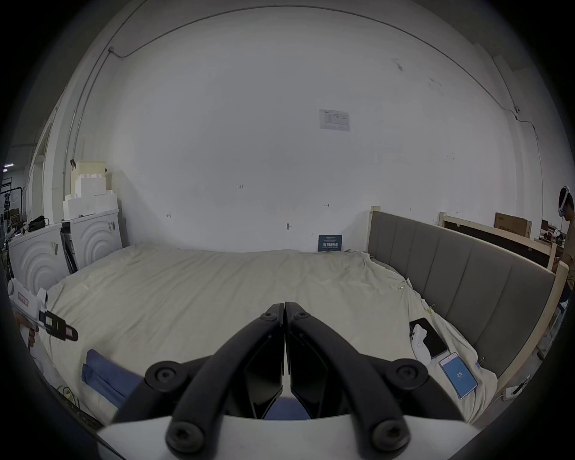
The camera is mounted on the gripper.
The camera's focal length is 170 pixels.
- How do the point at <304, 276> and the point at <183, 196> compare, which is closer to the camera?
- The point at <304, 276>.
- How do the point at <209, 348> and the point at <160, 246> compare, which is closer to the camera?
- The point at <209, 348>.
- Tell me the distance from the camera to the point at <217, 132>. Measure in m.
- 1.062 meters.
